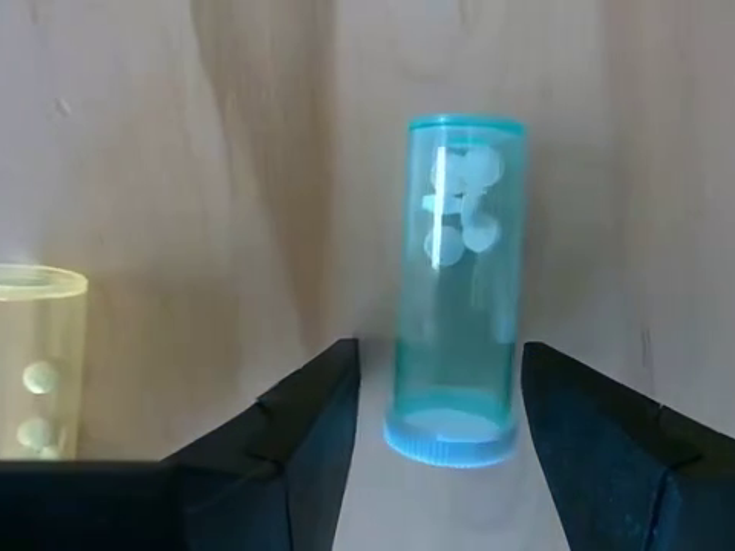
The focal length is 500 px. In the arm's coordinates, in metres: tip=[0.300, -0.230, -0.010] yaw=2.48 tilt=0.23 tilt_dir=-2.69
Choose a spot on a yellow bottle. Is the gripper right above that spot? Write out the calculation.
Yellow bottle: at (8, 306)
Where the gripper would land: (450, 366)
Error right in the picture ≈ -0.092 m
Error up in the picture ≈ 0.014 m
Picture right, in the arm's axes = (cos(yaw), sin(yaw)) = (cos(2.48), sin(2.48)) = (-0.789, 0.614)
Picture up, in the arm's axes = (-sin(yaw), cos(yaw)) = (-0.614, -0.789)
Move = error right × picture right + error up × picture up = -0.092 × (-0.789, 0.614) + 0.014 × (-0.614, -0.789) = (0.064, -0.068) m
Goal = tip + move = (0.300, -0.230) + (0.064, -0.068) = (0.364, -0.298) m
Distance to move = √(0.064² + (-0.068)²) = 0.093 m
Lined up (within 0.02 m)? 0.093 ≥ 0.02, so no
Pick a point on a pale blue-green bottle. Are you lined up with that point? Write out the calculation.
Pale blue-green bottle: at (450, 426)
Where the gripper would land: (450, 366)
Error right in the picture ≈ -0.003 m
Error up in the picture ≈ -0.007 m
Picture right, in the arm's axes = (cos(yaw), sin(yaw)) = (cos(2.48), sin(2.48)) = (-0.789, 0.614)
Picture up, in the arm's axes = (-sin(yaw), cos(yaw)) = (-0.614, -0.789)
Move = error right × picture right + error up × picture up = -0.003 × (-0.789, 0.614) + (-0.007) × (-0.614, -0.789) = (0.007, 0.004) m
Goal = tip + move = (0.300, -0.230) + (0.007, 0.004) = (0.307, -0.226) m
Distance to move = √(0.007² + 0.004²) = 0.008 m
Lined up (within 0.02 m)? 0.008 < 0.02, so yes
